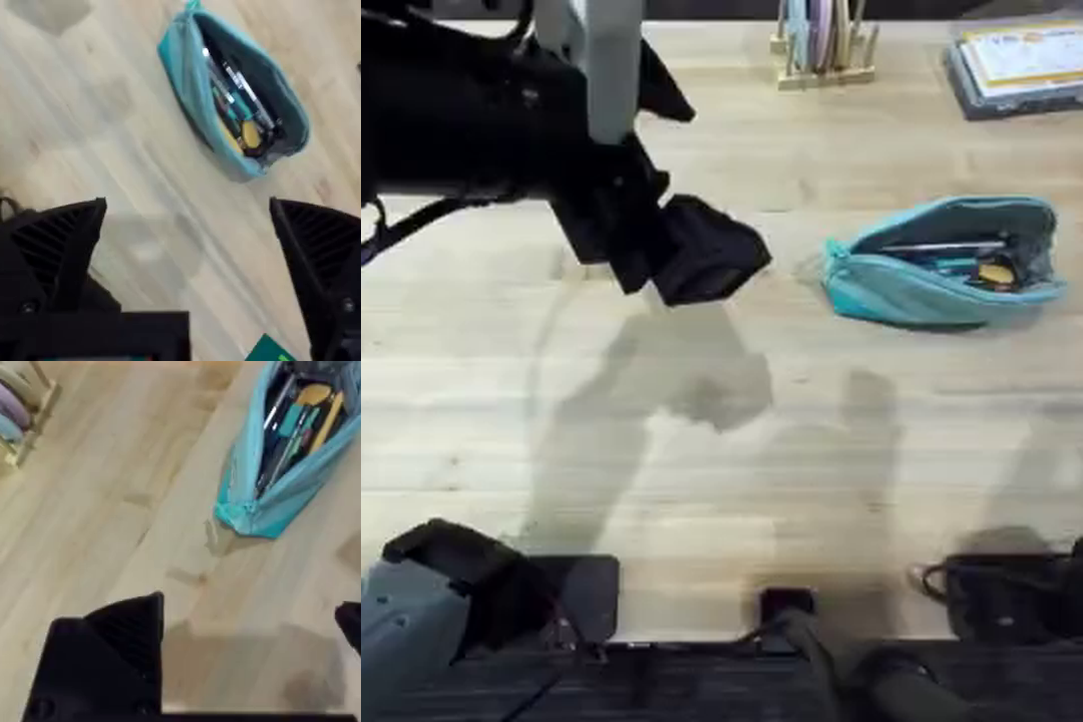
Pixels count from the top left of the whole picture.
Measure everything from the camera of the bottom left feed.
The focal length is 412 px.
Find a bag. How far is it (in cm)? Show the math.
Position in the image: (254, 514)
Edges: (244, 421), (337, 458)
Size in the image = sqrt((337 - 244)^2 + (458 - 421)^2) = 100 px
Real size ≈ 9.5 cm
Depth = focal length * real size / size in the image = 412 * 9.5 / 100 = 39.1 cm
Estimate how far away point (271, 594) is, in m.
0.439
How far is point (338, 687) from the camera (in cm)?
40.6
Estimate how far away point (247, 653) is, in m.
0.426
